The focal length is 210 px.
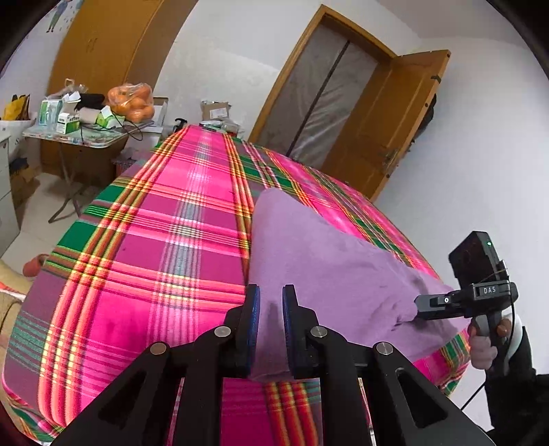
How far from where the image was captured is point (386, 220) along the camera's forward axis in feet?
2.21

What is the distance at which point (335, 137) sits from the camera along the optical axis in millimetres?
1990

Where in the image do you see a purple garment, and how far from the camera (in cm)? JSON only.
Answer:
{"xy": [326, 261], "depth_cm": 20.4}

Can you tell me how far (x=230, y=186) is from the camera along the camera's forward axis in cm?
32.0

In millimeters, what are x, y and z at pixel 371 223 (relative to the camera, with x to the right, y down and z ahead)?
(265, -32, 527)

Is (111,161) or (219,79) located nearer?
(111,161)

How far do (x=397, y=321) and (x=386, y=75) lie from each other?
2092mm

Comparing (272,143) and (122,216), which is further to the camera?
(272,143)

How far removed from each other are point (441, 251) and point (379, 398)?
1.26 metres

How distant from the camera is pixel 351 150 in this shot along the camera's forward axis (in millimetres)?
1631

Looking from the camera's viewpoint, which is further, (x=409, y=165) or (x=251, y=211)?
(x=409, y=165)

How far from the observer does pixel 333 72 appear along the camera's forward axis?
1.56m

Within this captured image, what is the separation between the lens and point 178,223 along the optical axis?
201 mm

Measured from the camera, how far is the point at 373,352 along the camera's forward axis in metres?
0.07

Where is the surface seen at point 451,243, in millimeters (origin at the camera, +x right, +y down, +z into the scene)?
(984, 41, 859)

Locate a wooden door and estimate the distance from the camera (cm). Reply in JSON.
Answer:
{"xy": [395, 130], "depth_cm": 111.9}

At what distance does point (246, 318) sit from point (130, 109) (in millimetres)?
1157

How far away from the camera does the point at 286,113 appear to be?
1783 millimetres

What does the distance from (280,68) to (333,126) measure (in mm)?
844

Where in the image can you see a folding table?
(79,141)
